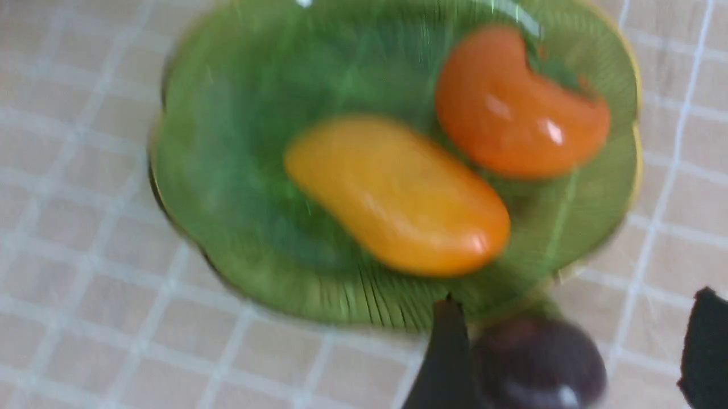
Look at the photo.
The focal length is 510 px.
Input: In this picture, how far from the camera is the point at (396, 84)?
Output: 30.8 cm
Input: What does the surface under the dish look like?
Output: It is a beige surface with a grid of white lines.
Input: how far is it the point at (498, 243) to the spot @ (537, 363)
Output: 5.4 cm
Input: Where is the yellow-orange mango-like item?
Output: On the green dish
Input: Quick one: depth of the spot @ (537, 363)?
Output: 22.3 cm
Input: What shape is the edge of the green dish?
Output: Its edge is wavy and scalloped, a bit like a leaf or flower.
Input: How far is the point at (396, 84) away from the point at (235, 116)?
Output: 9.7 cm
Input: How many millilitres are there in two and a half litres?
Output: There are 2,500 millilitres in two and a half litres.
